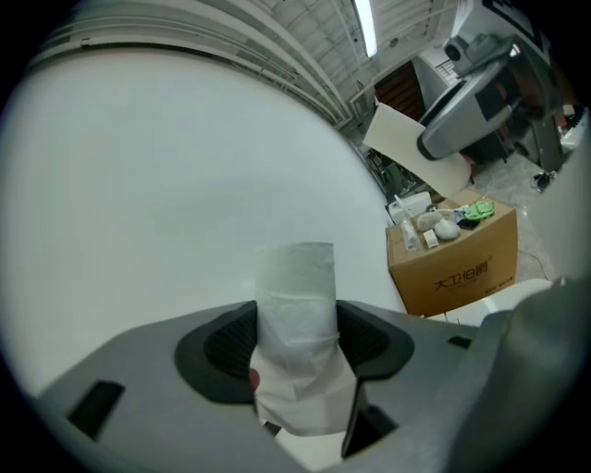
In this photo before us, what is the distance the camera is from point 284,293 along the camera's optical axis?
78 mm

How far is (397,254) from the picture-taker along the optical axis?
0.703m

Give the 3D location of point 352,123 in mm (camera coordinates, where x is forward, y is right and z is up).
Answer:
(2907, 1519, 2985)

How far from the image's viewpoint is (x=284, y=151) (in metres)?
0.418

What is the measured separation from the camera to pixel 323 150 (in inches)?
29.90

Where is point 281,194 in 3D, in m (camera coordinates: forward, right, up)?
(0.315, -0.032, 0.097)

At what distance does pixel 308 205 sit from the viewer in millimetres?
376

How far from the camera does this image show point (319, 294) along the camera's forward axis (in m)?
0.082

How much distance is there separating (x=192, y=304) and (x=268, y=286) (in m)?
0.122

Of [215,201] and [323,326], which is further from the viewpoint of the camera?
[215,201]

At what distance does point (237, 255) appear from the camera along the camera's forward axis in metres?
0.192

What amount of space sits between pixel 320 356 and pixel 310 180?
0.462 meters

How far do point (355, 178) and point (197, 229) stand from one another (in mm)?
1216

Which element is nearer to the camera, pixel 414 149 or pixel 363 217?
pixel 414 149

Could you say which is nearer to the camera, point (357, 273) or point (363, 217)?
point (357, 273)

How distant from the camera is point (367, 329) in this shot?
0.183 ft

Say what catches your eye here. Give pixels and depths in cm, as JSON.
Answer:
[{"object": "roll", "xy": [295, 305], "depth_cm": 7.6}]

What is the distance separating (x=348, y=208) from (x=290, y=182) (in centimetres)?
34.1
